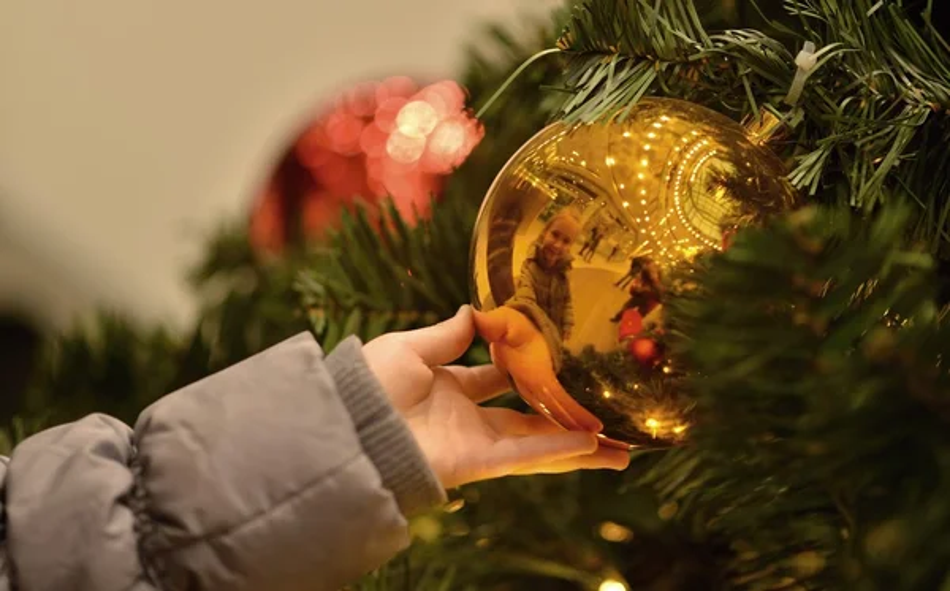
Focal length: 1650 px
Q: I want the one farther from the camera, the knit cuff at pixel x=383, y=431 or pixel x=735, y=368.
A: knit cuff at pixel x=383, y=431
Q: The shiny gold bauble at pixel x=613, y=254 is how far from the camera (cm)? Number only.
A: 58.5
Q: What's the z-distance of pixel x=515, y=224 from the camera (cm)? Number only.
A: 61.0
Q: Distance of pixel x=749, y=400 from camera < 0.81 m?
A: Yes
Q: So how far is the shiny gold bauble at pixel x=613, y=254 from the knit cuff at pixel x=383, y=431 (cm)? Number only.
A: 12.8
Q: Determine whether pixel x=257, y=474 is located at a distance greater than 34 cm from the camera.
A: Yes
